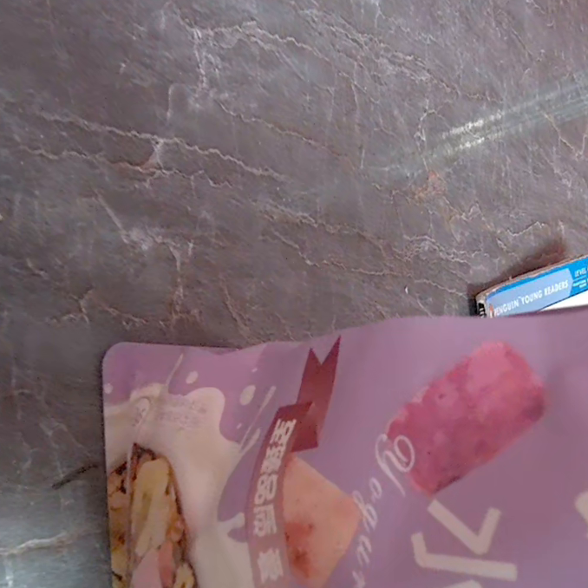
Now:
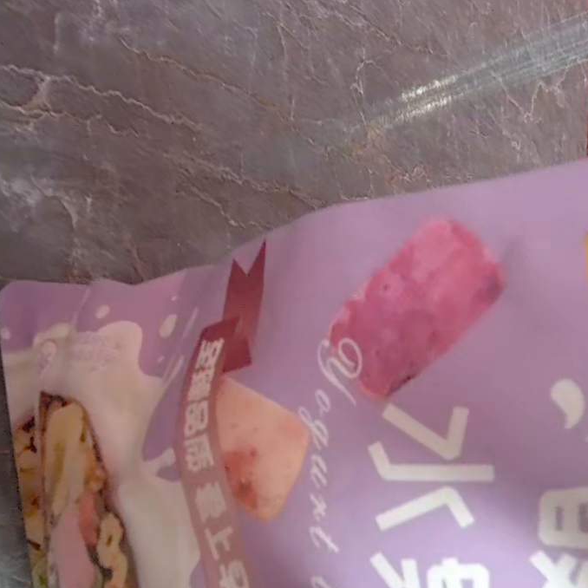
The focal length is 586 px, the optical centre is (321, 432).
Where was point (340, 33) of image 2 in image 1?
[406, 87]
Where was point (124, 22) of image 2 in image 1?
[224, 89]
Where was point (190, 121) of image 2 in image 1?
[275, 173]
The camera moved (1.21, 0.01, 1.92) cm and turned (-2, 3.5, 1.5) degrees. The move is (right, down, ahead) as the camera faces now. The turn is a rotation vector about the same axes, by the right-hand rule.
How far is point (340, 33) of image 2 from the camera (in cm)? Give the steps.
Match in image 1: (406, 87)
Lens distortion: small, but non-square pixels can throw off triangulation
Depth by eye ≈ 27.9 cm
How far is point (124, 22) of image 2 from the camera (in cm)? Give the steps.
Match in image 1: (224, 89)
Lens distortion: small, but non-square pixels can throw off triangulation
Depth by eye ≈ 19.1 cm
